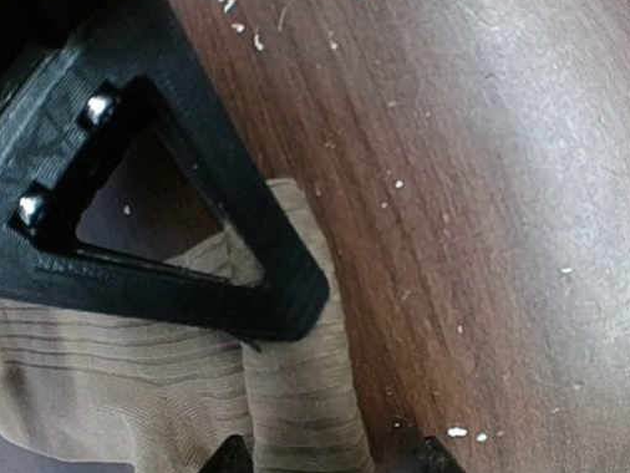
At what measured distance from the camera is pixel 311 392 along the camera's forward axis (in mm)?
104

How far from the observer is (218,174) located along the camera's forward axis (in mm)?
78

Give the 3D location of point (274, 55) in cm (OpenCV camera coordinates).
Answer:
(-1.2, -5.2, 11.4)

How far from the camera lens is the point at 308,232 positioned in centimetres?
10.9

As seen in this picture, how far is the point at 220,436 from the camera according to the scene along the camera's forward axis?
11.8 cm

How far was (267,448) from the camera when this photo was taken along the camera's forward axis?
0.109m

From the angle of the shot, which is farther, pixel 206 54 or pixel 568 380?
pixel 206 54

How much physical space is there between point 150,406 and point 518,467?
11.6 cm

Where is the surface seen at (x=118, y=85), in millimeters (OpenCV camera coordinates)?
(-33, -25, 62)

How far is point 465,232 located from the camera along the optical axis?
0.326 ft

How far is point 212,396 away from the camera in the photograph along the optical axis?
0.391 ft

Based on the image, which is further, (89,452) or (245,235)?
(89,452)

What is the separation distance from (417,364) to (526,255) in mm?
39

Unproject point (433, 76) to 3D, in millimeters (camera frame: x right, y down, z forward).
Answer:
(31, -41, 100)

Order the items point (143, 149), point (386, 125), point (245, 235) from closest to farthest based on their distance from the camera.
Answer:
1. point (245, 235)
2. point (386, 125)
3. point (143, 149)

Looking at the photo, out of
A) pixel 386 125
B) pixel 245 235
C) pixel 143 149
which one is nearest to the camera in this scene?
pixel 245 235

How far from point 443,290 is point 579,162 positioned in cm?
4.8

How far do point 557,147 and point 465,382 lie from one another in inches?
2.56

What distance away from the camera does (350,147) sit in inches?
4.24

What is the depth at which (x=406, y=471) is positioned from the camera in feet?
0.347

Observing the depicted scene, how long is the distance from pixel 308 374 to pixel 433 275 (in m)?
0.041

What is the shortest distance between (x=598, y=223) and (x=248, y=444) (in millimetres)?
116

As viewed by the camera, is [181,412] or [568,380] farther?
[181,412]
